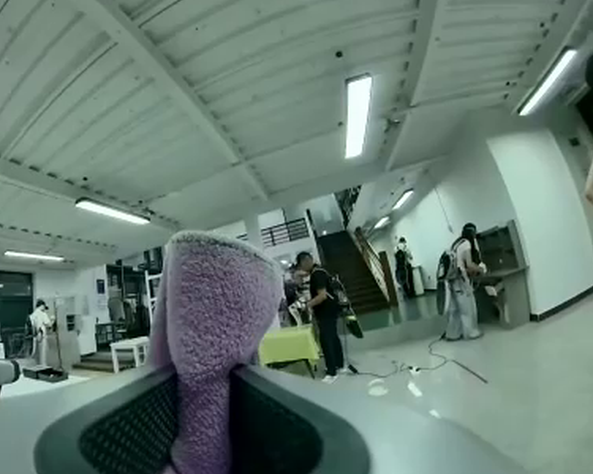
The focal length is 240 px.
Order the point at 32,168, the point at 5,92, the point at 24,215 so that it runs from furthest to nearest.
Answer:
the point at 24,215 > the point at 32,168 > the point at 5,92

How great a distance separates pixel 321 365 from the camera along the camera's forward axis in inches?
139.10

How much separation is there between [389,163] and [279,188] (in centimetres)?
196.0

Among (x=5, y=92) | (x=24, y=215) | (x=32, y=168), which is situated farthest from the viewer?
(x=24, y=215)

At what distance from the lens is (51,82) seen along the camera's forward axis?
3.423ft

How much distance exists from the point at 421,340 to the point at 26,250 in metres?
7.807

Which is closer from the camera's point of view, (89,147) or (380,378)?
(89,147)

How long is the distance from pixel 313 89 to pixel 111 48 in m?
1.888

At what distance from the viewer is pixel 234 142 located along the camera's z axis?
2.797 metres

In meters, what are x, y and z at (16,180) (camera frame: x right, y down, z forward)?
(-2.912, -0.712, 1.409)

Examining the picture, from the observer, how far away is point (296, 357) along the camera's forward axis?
2.820 metres

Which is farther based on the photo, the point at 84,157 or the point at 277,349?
the point at 277,349

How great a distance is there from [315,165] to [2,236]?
5901 millimetres

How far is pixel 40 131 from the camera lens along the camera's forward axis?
4.349ft

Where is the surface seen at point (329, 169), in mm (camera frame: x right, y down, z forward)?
(609, -1167, 4354)

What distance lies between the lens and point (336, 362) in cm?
301.5

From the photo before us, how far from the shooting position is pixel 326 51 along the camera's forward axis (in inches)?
76.38

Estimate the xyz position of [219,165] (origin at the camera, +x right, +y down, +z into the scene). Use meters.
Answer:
(-1.021, -1.019, 3.157)

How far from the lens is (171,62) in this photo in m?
1.485

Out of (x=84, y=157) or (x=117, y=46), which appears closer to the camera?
(x=117, y=46)

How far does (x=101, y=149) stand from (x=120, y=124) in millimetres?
462

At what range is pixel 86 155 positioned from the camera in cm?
192.5

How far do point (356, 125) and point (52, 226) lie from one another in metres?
5.089
